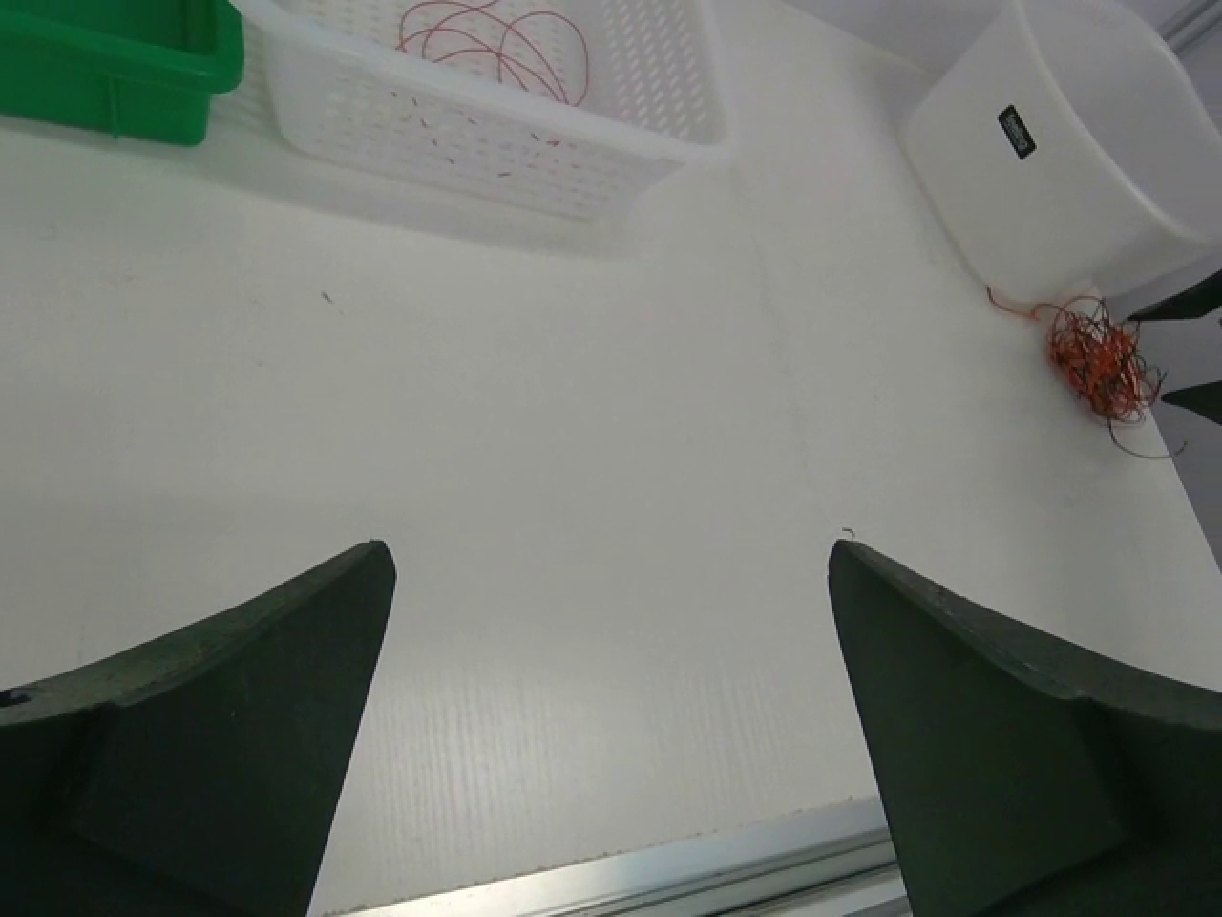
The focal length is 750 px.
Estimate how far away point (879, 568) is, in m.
0.12
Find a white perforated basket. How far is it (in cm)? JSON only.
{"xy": [358, 104], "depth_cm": 34.6}
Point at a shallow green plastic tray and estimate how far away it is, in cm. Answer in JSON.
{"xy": [134, 67], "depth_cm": 31.8}
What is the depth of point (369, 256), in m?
0.40
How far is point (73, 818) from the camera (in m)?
0.07
